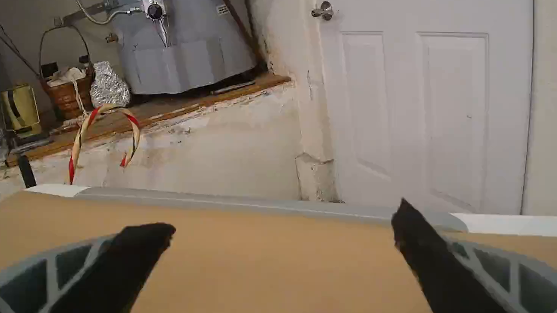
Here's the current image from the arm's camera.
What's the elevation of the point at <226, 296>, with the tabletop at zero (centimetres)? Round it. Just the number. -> 0
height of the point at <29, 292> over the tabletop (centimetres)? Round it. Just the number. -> 14
